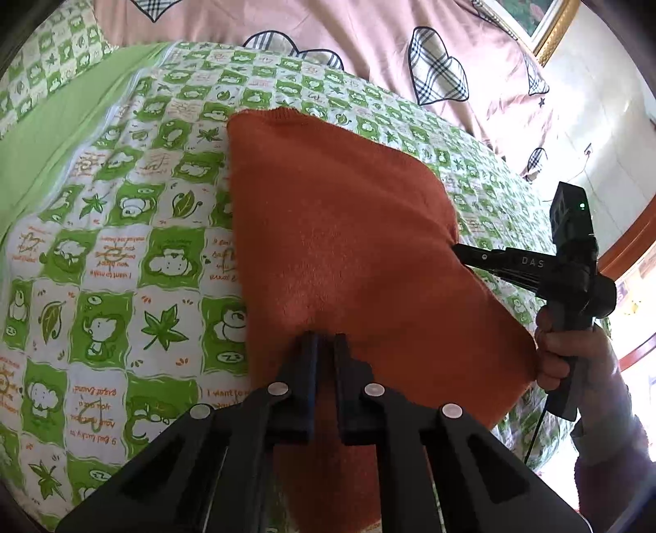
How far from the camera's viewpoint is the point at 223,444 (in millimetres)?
61

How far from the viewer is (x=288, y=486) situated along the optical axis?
8.6cm

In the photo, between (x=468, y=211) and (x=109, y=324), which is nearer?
(x=109, y=324)

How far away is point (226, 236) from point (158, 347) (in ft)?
0.282

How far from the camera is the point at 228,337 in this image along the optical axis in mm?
130

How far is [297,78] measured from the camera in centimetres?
31.6

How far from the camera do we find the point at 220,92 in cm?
24.0

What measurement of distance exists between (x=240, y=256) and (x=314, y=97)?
11.88 inches

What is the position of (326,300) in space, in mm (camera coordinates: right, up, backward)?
(2, -13, -130)

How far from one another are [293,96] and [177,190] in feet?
0.756

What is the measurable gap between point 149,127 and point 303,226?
0.210 meters

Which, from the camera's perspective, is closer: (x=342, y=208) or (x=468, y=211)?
(x=342, y=208)

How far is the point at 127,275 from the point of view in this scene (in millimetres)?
120

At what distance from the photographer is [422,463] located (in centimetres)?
4.6

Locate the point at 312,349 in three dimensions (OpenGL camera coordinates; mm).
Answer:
(-4, -31, -104)

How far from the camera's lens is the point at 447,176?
0.373 meters

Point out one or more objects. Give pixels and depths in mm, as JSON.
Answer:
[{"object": "orange garment", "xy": [349, 254], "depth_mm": 147}]

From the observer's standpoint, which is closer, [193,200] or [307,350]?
[307,350]
